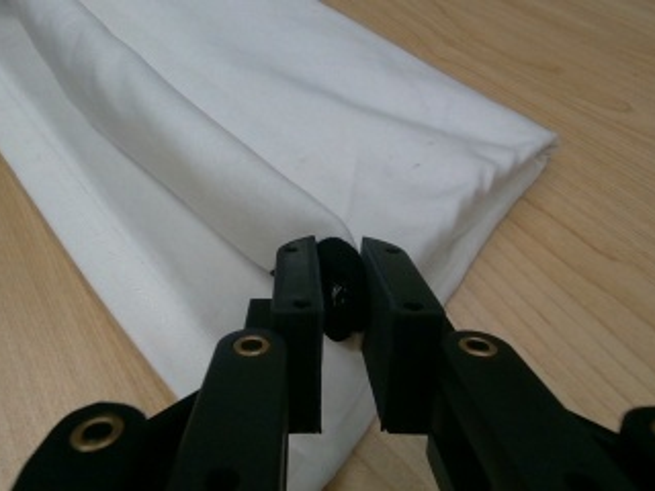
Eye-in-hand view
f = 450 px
Question: Give the depth of the spot at column 473, row 86 relative to the camera.
[A] 0.489 m
[B] 0.166 m
[C] 0.341 m
[D] 0.238 m
Answer: D

Question: How far apart, point to point, are the spot at column 293, row 340 and the spot at column 33, row 146?
[A] 0.185 m
[B] 0.557 m
[C] 0.385 m
[D] 0.267 m
Answer: A

Question: Tell me how far it is between the spot at column 463, row 350 and the spot at column 195, row 68.
[A] 0.284 m
[B] 0.144 m
[C] 0.202 m
Answer: C

Question: Depth of the spot at column 463, row 350 from the viewer?
[A] 0.071 m
[B] 0.147 m
Answer: A

